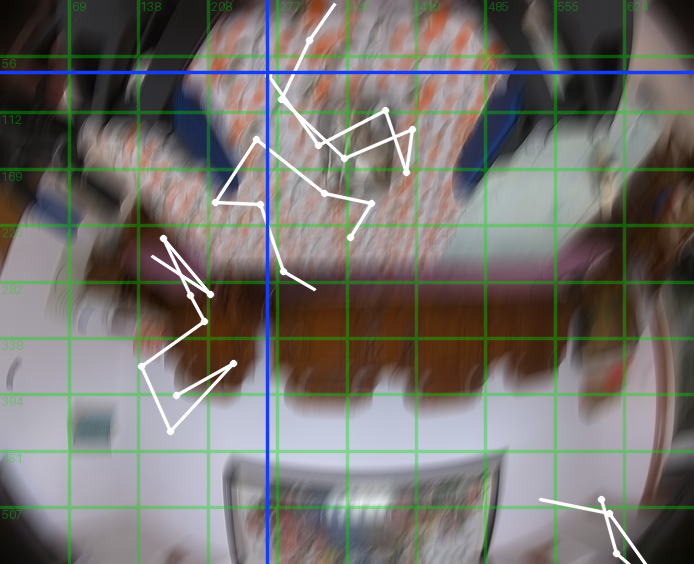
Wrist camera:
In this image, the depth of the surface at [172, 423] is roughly 1345 millimeters.
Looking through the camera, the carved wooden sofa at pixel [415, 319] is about 1515 millimeters away.
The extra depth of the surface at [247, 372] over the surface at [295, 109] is 1124 millimeters.
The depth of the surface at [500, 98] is 63 millimeters.
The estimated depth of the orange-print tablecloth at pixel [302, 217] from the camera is 673 millimeters.
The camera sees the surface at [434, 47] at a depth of 272 millimeters.
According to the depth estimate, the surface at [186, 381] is 1443 millimeters from the camera.
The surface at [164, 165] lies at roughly 465 millimeters from the camera.
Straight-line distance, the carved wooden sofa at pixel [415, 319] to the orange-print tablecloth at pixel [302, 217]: 1079 millimeters.
